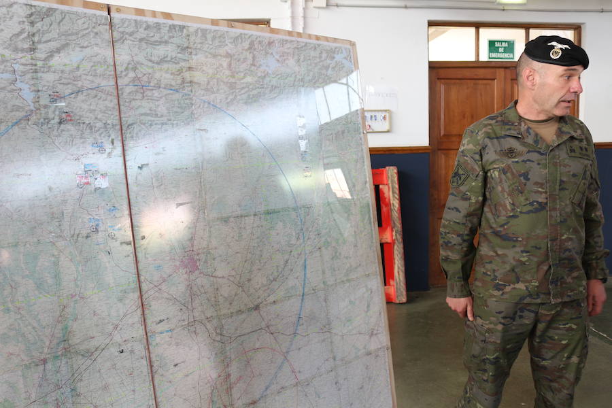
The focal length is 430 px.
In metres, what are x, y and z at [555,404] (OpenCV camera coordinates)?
(0.84, 0.68, 1.46)

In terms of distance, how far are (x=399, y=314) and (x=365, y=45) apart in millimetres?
2085

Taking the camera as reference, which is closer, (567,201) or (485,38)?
(567,201)

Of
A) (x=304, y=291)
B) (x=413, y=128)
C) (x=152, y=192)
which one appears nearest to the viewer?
(x=152, y=192)

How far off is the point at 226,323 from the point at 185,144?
48 cm

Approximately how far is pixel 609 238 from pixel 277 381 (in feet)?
13.0

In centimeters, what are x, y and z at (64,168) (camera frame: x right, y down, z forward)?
(-52, -8, 94)

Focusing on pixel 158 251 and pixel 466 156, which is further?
pixel 466 156

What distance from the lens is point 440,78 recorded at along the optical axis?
3.62 m

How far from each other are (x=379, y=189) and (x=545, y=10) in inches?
80.9

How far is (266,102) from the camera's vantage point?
3.99 ft

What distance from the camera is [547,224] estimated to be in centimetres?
140

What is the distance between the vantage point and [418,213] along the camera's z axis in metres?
3.62

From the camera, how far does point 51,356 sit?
92 centimetres

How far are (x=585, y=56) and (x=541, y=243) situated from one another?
618 mm

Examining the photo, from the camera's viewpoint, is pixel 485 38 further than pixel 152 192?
Yes

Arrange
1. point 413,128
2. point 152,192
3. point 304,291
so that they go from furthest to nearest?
point 413,128 → point 304,291 → point 152,192

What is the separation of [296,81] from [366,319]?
2.54 feet

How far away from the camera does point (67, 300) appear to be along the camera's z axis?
0.94m

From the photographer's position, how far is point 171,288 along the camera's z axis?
1062 millimetres

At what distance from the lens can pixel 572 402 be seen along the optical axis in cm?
147

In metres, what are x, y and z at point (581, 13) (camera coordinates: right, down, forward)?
(2.32, -1.61, 3.64)

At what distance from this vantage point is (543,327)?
1.42m
